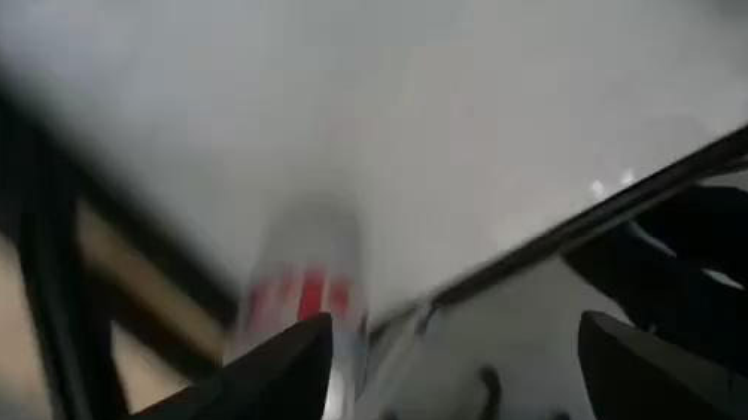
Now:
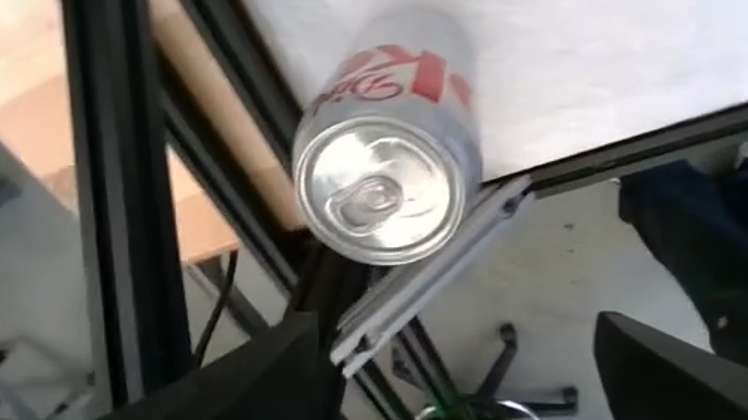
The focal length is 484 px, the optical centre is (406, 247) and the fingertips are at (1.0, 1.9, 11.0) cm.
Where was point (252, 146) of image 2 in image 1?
[186, 323]
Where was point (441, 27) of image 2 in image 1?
[327, 220]
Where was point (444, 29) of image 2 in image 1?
[330, 221]
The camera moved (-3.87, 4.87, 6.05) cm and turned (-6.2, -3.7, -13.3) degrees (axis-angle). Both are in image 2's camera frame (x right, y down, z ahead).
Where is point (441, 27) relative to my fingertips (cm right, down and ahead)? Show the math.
Same point in image 1: (327, 220)
Lens distortion: small
Without the rotation = (327, 220) rotated by (6.2, 3.7, 13.3) degrees = (372, 154)
Shift in y = 154 - 27 = 127 px
Pixels from centre = 154 - 247 = -93 px
Depth = (focal length * move down - pixels from centre * move ahead) / shift = (484 * 4.87 - (-93) * 6.05) / 127 = (2357.08 - (-562.65)) / 127 = 2919.73 / 127 = 23.0 cm
Right of the camera = (x - centre x) * depth / focal length = (441 - 406) * 23.0 / 484 = 1.7 cm
Down from the camera = (y - centre y) * depth / focal length = (27 - 247) * 23.0 / 484 = -10.5 cm
From the fingertips = (right, down, depth) - fingertips = (1.7, -10.5, 23.0) - (1.0, 1.9, 11.0) = (0.7, -12.4, 12.0) cm
If I closed now, would that point be between the fingertips? no
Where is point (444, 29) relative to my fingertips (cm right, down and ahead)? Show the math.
Same point in image 1: (330, 221)
Lens distortion: small
Without the rotation = (330, 221) rotated by (6.2, 3.7, 13.3) degrees = (375, 155)
Shift in y = 155 - 29 = 126 px
Pixels from centre = 155 - 247 = -92 px
Depth = (focal length * move down - pixels from centre * move ahead) / shift = (484 * 4.87 - (-92) * 6.05) / 126 = (2357.08 - (-556.6)) / 126 = 2913.68 / 126 = 23.1 cm
Right of the camera ~ 1.8 cm
Down from the camera ~ -10.6 cm
From the fingertips = (right, down, depth) - fingertips = (1.8, -10.6, 23.1) - (1.0, 1.9, 11.0) = (0.8, -12.5, 12.1) cm
If I closed now, would that point be between the fingertips? no
